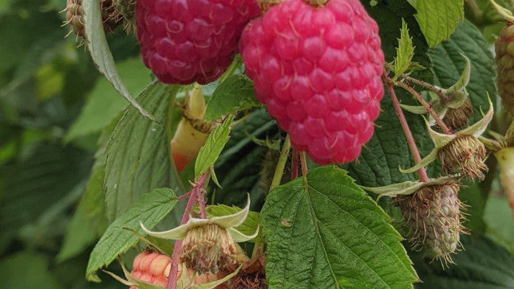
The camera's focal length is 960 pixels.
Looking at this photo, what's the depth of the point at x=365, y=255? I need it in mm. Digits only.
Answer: 137
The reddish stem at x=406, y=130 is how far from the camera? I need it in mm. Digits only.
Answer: 151
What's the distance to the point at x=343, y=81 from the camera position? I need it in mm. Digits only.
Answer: 129
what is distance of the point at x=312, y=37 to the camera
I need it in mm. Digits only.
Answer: 128
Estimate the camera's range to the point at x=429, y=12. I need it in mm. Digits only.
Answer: 158
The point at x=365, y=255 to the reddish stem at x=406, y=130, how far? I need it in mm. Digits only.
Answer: 23
